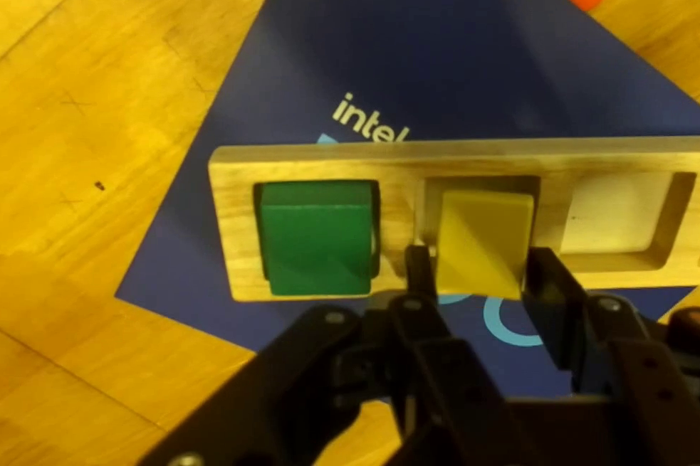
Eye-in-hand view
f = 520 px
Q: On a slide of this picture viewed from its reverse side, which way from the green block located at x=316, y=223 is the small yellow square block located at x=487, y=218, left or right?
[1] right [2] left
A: 2
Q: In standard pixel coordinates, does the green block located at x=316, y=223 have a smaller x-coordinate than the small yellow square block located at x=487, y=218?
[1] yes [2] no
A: 1
